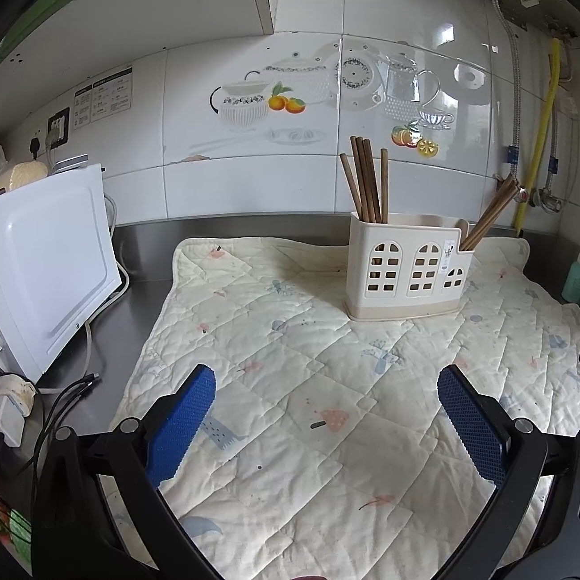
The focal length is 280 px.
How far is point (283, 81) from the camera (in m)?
0.376
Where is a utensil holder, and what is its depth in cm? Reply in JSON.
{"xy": [408, 268], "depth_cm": 36.1}
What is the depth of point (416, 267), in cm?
36.2
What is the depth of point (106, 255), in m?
0.379
